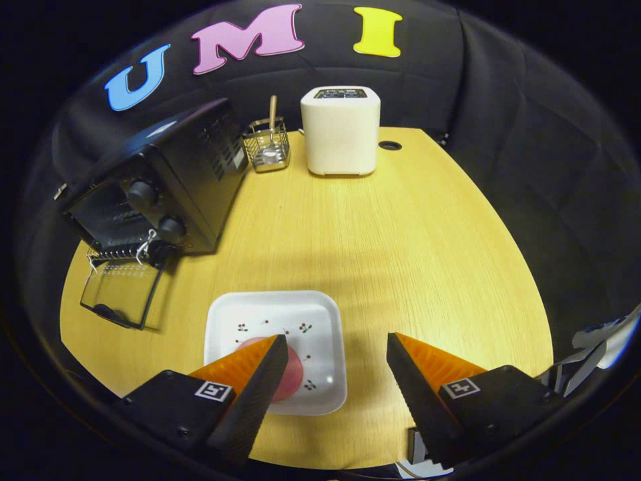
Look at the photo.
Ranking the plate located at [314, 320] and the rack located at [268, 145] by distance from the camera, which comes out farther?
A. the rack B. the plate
A

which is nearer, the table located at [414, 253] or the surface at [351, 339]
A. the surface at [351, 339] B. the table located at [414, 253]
A

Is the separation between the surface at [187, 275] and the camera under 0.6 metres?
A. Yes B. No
A

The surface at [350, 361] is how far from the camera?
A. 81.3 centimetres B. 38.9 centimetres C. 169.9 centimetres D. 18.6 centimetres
D

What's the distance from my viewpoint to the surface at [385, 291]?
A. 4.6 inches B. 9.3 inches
B

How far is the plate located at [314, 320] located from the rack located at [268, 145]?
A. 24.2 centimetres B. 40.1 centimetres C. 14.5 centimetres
B

